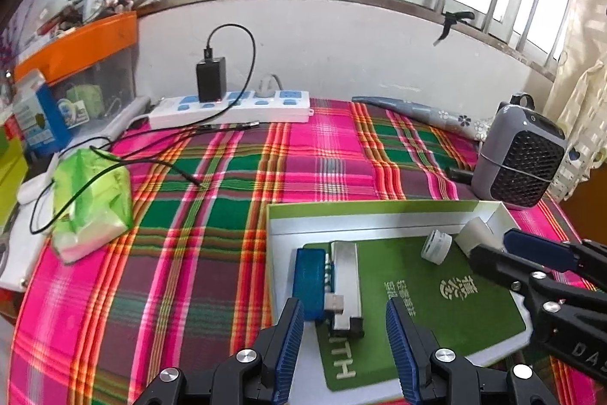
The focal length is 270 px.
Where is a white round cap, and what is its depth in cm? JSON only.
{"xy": [438, 247], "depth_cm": 20.8}
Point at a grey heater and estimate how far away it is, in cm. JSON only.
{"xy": [520, 163], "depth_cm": 24.6}
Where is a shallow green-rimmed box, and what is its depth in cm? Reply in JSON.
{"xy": [369, 207], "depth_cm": 21.6}
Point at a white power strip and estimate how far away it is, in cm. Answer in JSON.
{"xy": [232, 110], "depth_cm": 32.2}
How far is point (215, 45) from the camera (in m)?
0.40
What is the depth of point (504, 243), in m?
0.17
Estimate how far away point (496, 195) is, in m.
0.28
